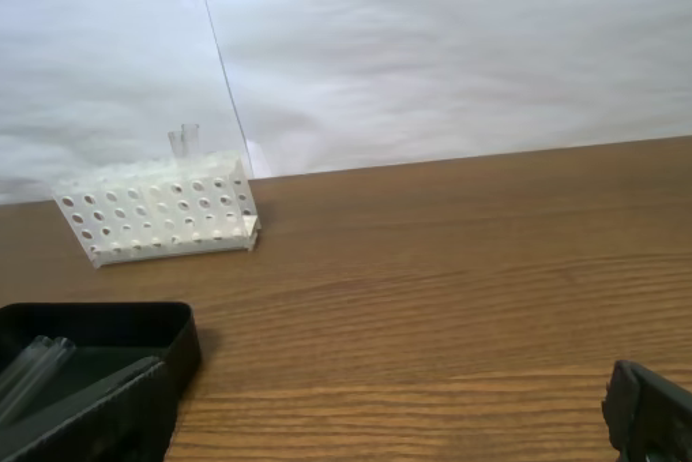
from the fingertips, is the rack @ (160,206) under 100 cm away
=> Yes
